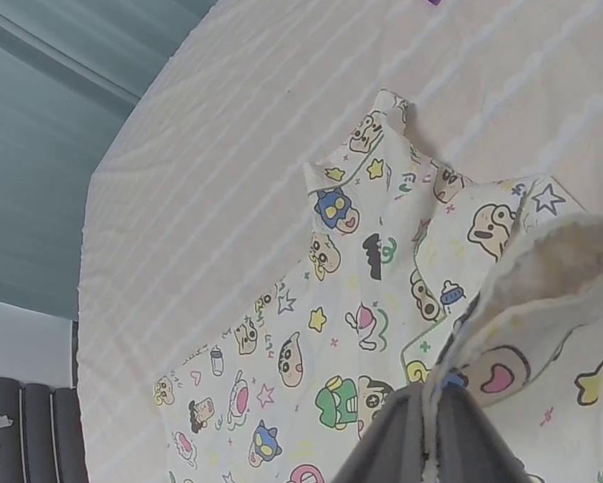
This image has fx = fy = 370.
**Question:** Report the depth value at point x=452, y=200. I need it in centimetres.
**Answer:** 27.7 centimetres

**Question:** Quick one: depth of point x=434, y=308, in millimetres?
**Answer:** 273 millimetres

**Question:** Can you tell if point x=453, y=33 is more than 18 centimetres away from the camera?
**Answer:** Yep

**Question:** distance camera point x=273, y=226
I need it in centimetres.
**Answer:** 47.4 centimetres

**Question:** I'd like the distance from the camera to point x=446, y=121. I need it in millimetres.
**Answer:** 324 millimetres

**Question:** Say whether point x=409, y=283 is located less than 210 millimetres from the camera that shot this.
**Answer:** Nope

